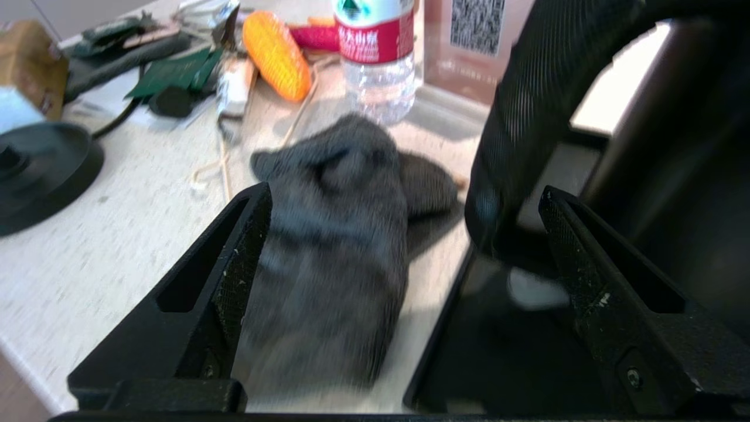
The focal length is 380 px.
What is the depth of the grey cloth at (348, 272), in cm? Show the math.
True size ≈ 16.3 cm
Edge pixels: (339, 384), (362, 118)
Size in pixels = √((362 - 339)² + (384 - 118)²) = 267 px
Distance = focal length × true size / size in pixels = 380 × 16.3 / 267 = 23.2 cm
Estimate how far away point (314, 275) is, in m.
0.231
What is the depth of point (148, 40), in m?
0.478
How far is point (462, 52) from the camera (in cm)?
31.9
